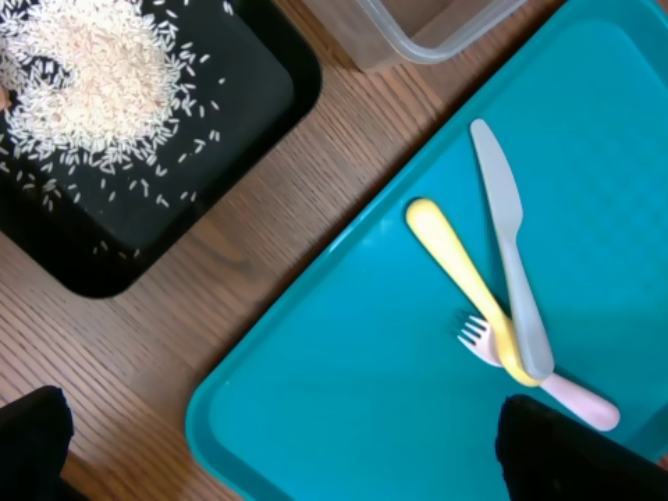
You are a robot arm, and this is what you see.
Question for the scene: gripper goes 10 centimetres ahead in its facing direction — is the pale fork still beyond it? Answer in JSON.
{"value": true}
Is the knife at x=536, y=354 sitting left or right of the fingertips? Answer in JSON.
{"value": "right"}
Robot self-check: advance 10 centimetres in gripper direction; still short of the knife at x=536, y=354? Answer in JSON.
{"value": true}
Robot, how far up or down in your own frame do you need to shift to line up with the black tray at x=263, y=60 (cm)? Answer in JSON. Use signs: + is up.
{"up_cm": 5.6}
Align with the pale fork: left or right? Answer in JSON.
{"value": "right"}
How far is the black tray beyond where the jaws currently end, along the gripper axis (cm)? Answer in JSON.
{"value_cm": 22.3}
